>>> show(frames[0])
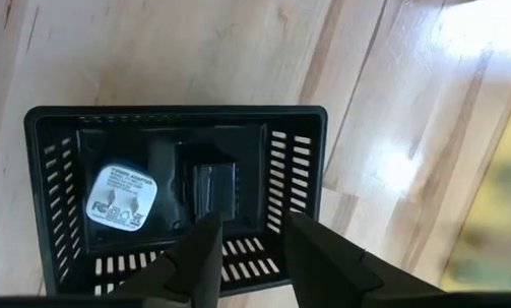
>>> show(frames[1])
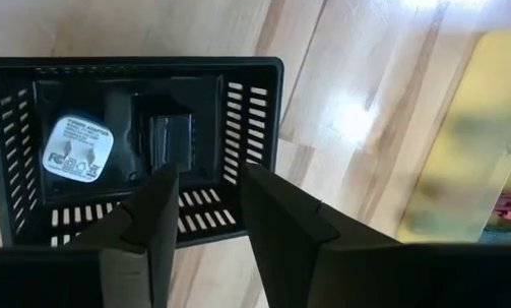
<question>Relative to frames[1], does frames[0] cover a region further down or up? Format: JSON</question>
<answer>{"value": "up"}</answer>
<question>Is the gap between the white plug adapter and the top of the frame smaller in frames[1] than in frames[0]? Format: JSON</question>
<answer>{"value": "yes"}</answer>
